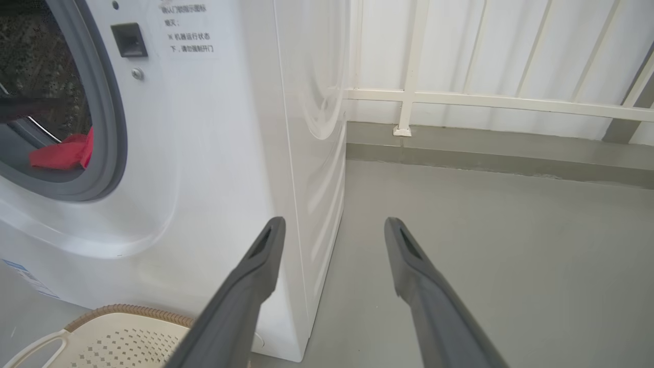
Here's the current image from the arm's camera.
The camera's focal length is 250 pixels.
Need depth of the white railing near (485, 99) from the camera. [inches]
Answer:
Approx. 37.6 in.
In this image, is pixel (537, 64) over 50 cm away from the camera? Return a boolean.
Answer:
True
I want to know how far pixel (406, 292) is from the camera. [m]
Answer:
Approx. 0.085 m.
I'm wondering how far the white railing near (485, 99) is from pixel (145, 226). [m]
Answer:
Approx. 1.148 m.
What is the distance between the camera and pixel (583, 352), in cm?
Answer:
Approx. 42.6 cm.
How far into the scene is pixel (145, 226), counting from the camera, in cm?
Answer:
Approx. 29.5 cm.
